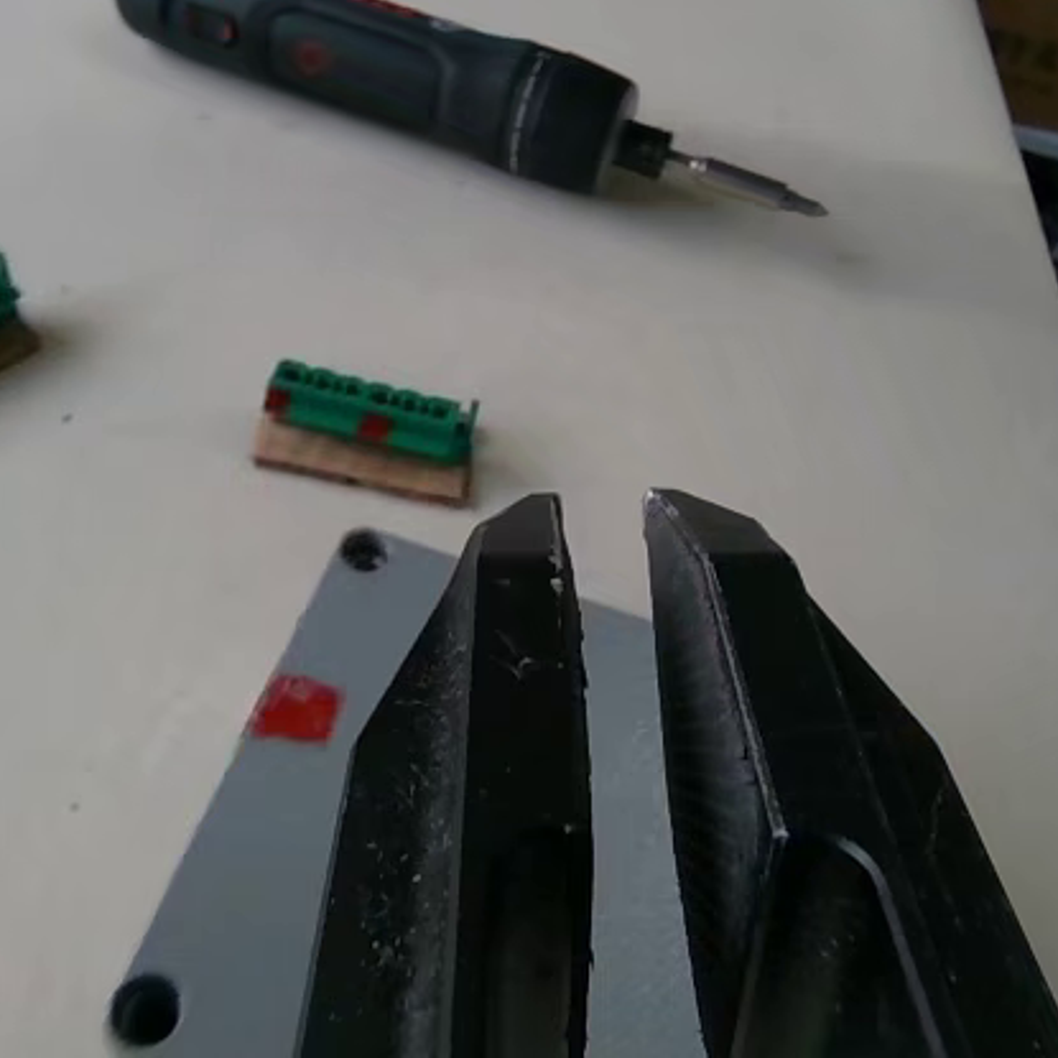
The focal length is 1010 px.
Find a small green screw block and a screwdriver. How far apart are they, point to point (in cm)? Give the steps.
Small green screw block: at (411, 421), depth: about 22.9 cm
Screwdriver: at (529, 108), depth: about 29.8 cm
Offset in the image plane: about 9.9 cm
Depth offset = 29.8 - 22.9 = 6.9 cm
Distance = sqrt(offset in the image plane^2 + depth offset^2) = sqrt(9.9^2 + 6.9^2) = 12.1 cm
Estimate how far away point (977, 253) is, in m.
0.338
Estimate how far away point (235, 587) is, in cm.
21.2
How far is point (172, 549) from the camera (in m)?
0.216
